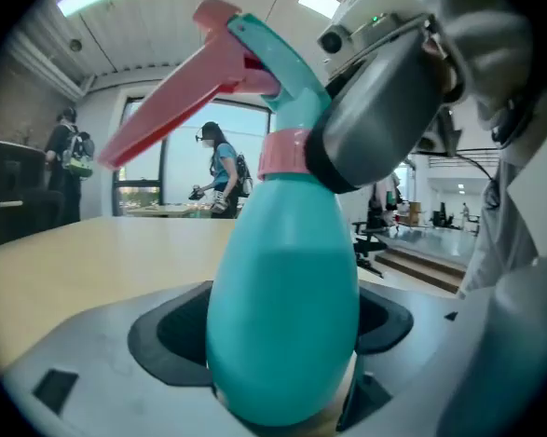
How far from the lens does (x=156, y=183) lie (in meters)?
1.841

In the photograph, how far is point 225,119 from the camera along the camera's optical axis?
2043 millimetres

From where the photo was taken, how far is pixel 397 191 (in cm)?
260.7

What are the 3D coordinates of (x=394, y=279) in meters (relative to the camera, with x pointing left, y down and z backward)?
(-1.616, 0.830, -1.463)

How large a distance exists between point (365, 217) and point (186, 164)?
3302 mm

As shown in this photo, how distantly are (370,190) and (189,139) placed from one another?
12.274 ft

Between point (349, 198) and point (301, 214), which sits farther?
point (349, 198)

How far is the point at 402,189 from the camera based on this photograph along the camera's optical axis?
173.67 inches

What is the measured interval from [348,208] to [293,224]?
2468mm

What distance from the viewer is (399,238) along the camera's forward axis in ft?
7.563

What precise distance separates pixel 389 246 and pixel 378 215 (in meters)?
0.945

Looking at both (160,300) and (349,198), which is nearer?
(160,300)

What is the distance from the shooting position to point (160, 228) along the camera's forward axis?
49.1cm

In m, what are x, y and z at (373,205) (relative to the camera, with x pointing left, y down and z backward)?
(-2.166, -0.271, -2.676)

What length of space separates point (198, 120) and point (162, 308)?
9.028 feet

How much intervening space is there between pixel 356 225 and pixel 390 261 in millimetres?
832

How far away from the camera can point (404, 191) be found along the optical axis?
14.748 feet

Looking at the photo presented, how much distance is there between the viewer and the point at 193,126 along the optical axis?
1.884 metres

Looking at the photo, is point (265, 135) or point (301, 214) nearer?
point (301, 214)

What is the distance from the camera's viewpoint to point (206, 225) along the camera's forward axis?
2.088ft

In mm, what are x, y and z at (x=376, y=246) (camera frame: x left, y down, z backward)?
(-1152, 324, -1371)
